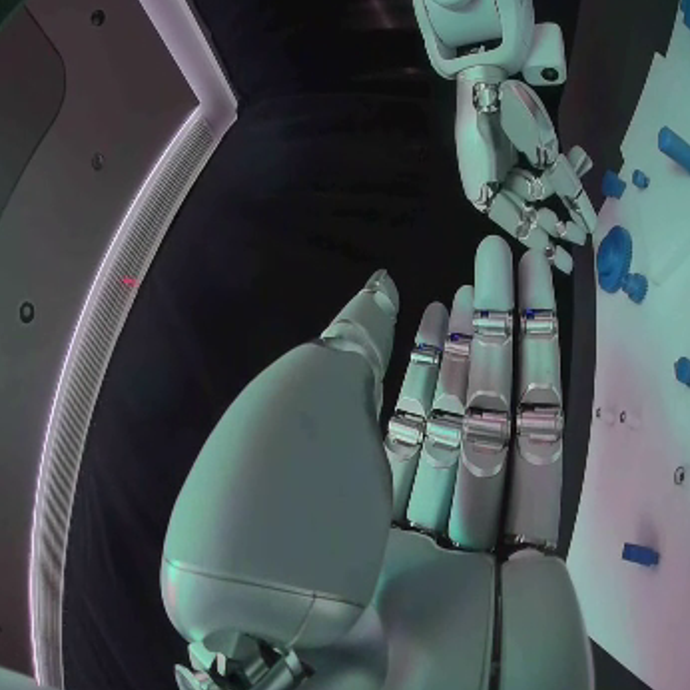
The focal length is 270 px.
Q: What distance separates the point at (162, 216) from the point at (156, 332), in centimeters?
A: ~54.5 cm
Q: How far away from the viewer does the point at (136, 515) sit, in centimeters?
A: ~74.5 cm
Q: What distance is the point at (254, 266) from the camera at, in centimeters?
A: ~87.5 cm
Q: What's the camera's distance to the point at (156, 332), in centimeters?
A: ~97.1 cm
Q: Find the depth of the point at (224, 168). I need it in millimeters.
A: ~1154 mm
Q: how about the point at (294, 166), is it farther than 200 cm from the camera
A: no
